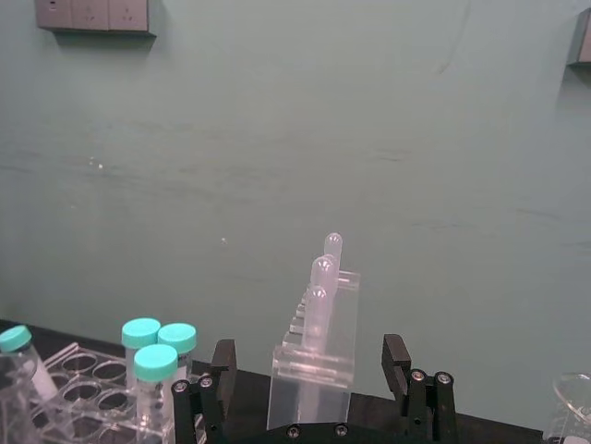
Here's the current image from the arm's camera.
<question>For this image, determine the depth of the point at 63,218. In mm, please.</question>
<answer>909 millimeters</answer>
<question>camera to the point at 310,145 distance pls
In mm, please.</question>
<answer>752 millimeters</answer>
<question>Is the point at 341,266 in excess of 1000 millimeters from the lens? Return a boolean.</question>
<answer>False</answer>
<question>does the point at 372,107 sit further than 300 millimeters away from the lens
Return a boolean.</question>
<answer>True</answer>
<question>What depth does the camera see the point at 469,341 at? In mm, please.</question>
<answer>778 millimeters</answer>
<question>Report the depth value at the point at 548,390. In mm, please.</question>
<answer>766 millimeters</answer>
